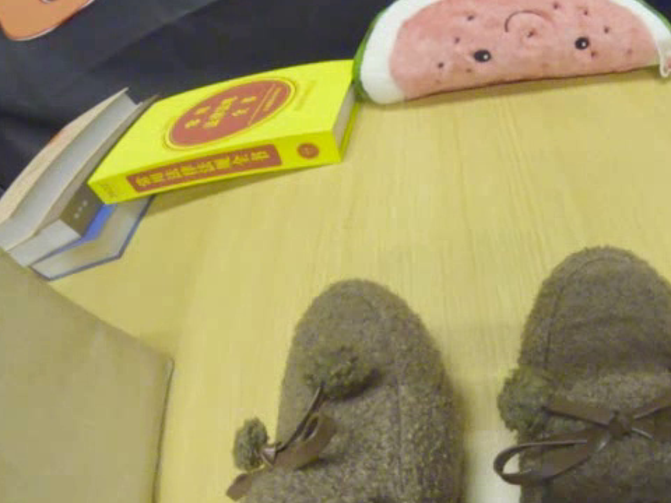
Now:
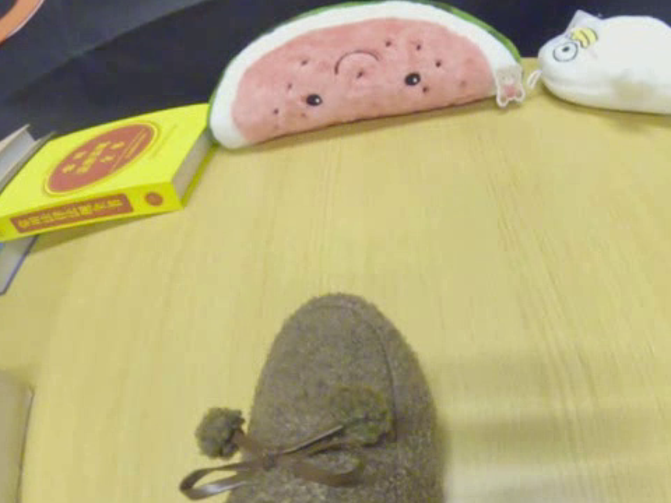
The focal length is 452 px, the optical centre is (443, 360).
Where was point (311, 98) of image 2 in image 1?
[479, 54]
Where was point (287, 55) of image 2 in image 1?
[450, 9]
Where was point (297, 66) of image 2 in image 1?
[463, 21]
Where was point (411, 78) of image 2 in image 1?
[581, 42]
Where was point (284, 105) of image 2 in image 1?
[450, 59]
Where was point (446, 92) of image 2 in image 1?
[613, 59]
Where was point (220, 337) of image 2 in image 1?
[441, 296]
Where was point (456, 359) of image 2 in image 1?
out of view
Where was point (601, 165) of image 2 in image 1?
out of view
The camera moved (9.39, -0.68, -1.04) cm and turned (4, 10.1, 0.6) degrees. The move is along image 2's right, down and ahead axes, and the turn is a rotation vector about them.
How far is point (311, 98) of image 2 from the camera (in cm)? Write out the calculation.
In image 1: (479, 54)
Lens distortion: too large to triangulate
Depth by eye ≈ 33.4 cm
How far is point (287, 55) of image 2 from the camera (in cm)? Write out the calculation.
In image 1: (450, 9)
Lens distortion: too large to triangulate
Depth by eye ≈ 29.6 cm
